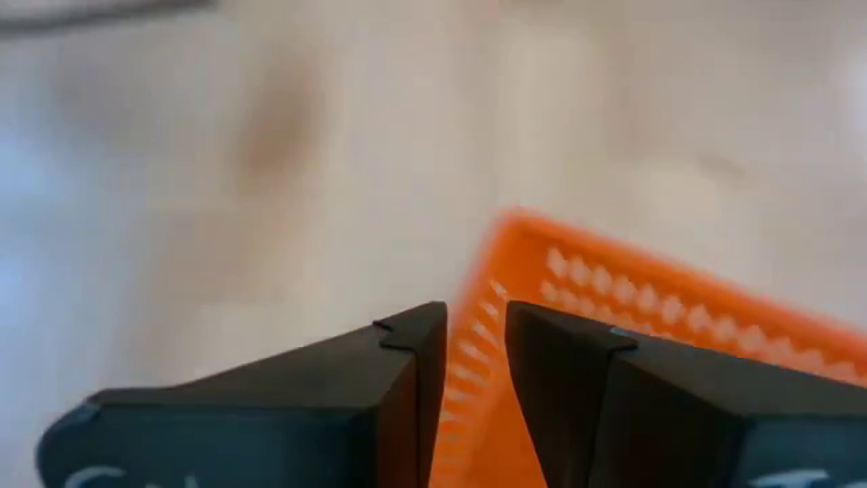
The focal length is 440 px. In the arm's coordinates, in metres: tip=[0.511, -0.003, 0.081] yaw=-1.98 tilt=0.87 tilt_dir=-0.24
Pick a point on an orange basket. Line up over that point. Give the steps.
Orange basket: at (556, 266)
Spot straight below the gripper: (499, 385)
Error right in the picture ~ 0.028 m
Error up in the picture ~ 0.047 m
Picture right, in the arm's axes = (cos(yaw), sin(yaw)) = (cos(-1.98), sin(-1.98)) = (-0.398, -0.917)
Picture up, in the arm's axes = (-sin(yaw), cos(yaw)) = (0.917, -0.398)
Move = error right * picture right + error up * picture up = 0.028 * (-0.398, -0.917) + 0.047 * (0.917, -0.398) = (0.032, -0.044) m
Target = tip + move = (0.511, -0.003) + (0.032, -0.044) = (0.543, -0.047) m
Length of the move = sqrt(0.032**2 + (-0.044)**2) = 0.054 m
Lined up before the move (within 0.02 m)? 0.054 >= 0.02, so no
